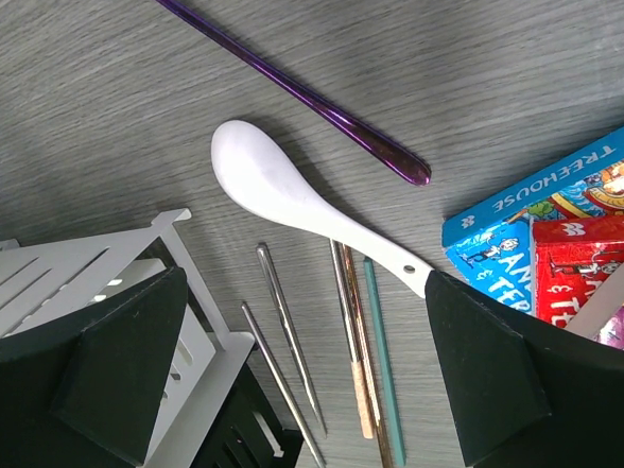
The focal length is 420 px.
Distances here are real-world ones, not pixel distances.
Going straight from the point at (423, 98) to the point at (340, 139) covers 41 millimeters.
Between the point at (423, 98) and the point at (464, 342), the more distant from the lens is the point at (423, 98).
Measured from the camera, the point at (31, 118) is 238 millimeters away.
When the point at (346, 463) and the point at (332, 86) are compared by distance to the camera, the closer is the point at (332, 86).
